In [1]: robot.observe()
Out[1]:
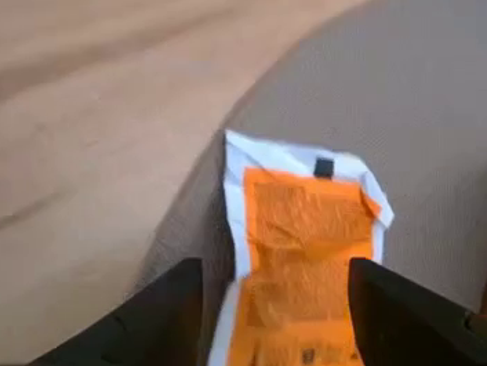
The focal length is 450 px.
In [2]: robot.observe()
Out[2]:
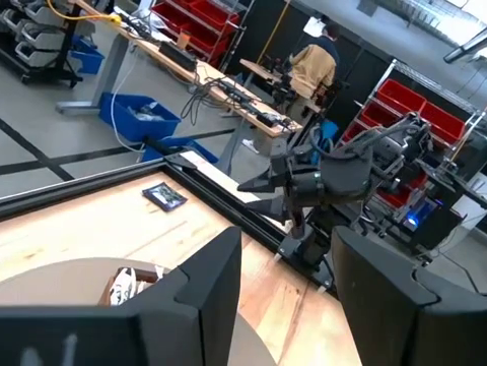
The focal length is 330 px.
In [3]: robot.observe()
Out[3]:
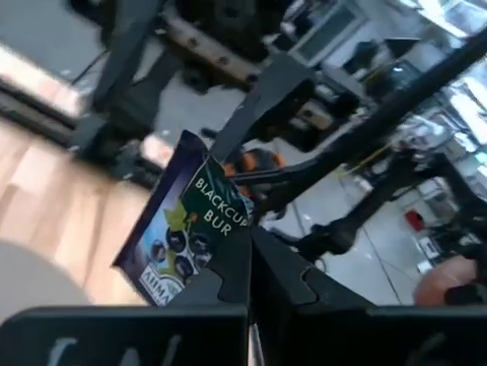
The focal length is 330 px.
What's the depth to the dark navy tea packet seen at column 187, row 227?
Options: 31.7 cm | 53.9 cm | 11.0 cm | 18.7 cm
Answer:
11.0 cm
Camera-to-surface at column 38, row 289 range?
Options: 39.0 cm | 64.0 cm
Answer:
39.0 cm
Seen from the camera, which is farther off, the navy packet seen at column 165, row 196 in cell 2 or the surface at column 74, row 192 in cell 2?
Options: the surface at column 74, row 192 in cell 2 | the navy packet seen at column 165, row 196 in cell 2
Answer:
the navy packet seen at column 165, row 196 in cell 2
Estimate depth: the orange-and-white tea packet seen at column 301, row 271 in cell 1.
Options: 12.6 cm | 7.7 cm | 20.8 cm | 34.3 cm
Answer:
12.6 cm
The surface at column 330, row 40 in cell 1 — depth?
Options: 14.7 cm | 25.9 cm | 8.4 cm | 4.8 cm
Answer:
14.7 cm
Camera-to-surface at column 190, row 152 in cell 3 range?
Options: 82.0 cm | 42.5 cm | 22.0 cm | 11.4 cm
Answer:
11.4 cm
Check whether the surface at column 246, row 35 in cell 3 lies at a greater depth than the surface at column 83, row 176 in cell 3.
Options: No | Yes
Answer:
No
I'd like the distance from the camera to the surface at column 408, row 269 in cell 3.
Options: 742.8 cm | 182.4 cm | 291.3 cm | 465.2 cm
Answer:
465.2 cm
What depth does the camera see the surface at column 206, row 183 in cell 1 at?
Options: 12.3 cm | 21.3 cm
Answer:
12.3 cm
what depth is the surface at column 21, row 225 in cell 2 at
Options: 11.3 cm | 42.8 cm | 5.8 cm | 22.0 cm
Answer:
42.8 cm
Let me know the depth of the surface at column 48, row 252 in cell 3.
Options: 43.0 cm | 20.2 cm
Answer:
43.0 cm
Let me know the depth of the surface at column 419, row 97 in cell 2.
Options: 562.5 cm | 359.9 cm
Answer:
359.9 cm
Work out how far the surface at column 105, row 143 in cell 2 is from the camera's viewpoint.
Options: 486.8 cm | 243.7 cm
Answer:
243.7 cm
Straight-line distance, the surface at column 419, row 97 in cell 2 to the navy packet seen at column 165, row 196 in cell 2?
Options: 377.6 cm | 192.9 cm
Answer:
377.6 cm
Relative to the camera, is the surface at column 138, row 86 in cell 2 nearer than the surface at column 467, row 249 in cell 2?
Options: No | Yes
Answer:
Yes
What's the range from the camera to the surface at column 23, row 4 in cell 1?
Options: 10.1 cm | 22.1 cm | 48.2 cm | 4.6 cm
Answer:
10.1 cm
